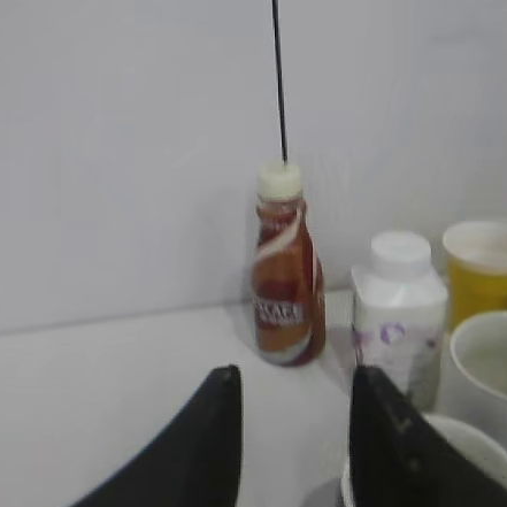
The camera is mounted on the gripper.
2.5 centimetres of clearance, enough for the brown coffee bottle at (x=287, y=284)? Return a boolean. false
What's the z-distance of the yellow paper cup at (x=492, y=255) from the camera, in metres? 0.448 metres
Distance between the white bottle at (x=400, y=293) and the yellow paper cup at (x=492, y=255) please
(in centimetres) 12.9 centimetres
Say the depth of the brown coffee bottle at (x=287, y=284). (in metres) 0.413 metres
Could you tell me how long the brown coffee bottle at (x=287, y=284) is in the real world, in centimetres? 15.7 centimetres
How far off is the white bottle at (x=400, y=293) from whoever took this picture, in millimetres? 360 millimetres
